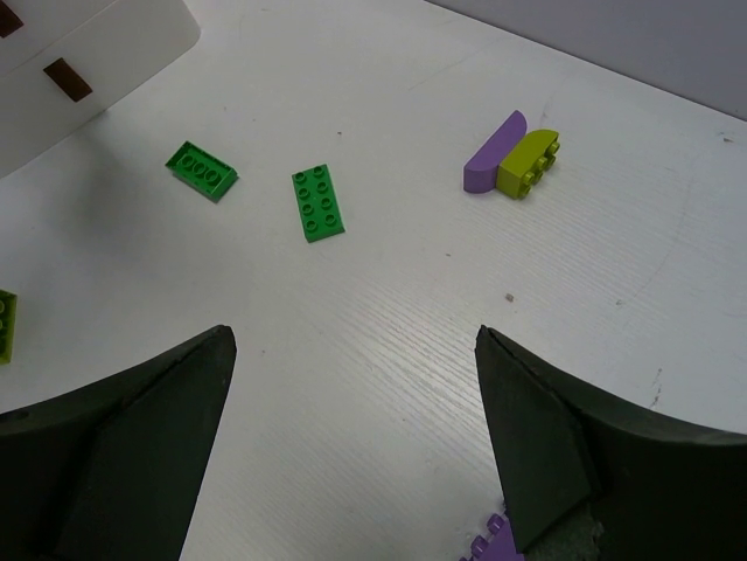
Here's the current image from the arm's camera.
The off-center distance of the yellow-green curved lego near 522,168 from the gripper centerline is 11.2 cm right.
To center on the purple lego near 481,170, the arm must translate right.
The forward offset of the purple lego near 481,170 from the gripper's fingertips along the tool axis is 19.6 cm.
Moving straight along its axis, the tool tip reaches the level of the yellow-green curved lego near 522,168 after 19.2 cm.
